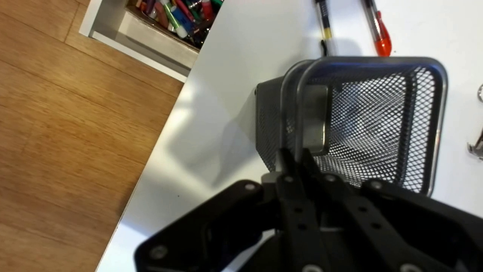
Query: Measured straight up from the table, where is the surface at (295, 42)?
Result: Its height is 0.0 inches.
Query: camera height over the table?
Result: It's 10.9 inches up.
